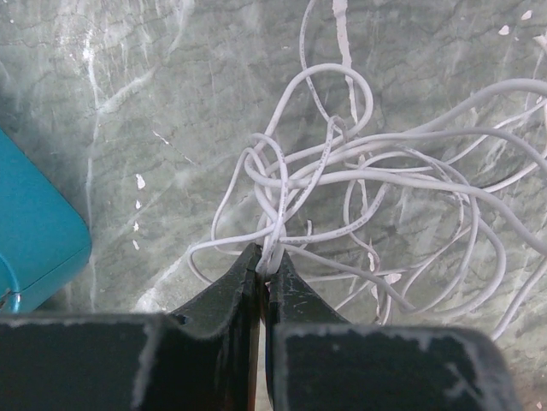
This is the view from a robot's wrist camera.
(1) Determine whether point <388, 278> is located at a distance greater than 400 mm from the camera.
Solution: nope
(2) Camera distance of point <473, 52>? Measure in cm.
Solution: 16 cm
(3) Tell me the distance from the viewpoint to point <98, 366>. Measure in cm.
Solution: 3 cm
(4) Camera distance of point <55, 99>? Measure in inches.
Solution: 6 in
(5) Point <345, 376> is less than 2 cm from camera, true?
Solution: nope
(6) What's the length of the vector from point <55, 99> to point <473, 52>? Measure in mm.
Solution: 183 mm
